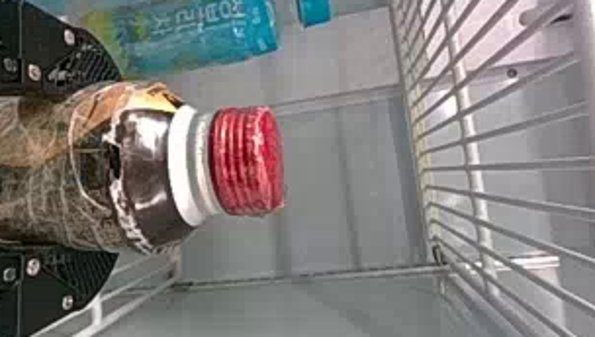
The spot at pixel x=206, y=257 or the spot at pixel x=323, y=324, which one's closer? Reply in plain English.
It looks like the spot at pixel x=323, y=324 is nearer.
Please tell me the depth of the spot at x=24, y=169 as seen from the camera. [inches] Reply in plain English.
Maybe 5.1 in.
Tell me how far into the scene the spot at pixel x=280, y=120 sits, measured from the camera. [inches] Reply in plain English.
Maybe 19.1 in.
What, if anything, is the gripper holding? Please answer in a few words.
A dark bottle with a red cap
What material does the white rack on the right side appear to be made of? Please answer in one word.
Metal
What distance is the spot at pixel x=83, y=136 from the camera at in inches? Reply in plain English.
Roughly 5.0 in.
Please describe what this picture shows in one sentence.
A black gripper holds a dark, red-capped bottle on its side above a pale surface beside a white wire rack, with a blue-green labelled bottle visible at the top.
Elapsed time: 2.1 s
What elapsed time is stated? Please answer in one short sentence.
The stated elapsed time is 2.1 s.
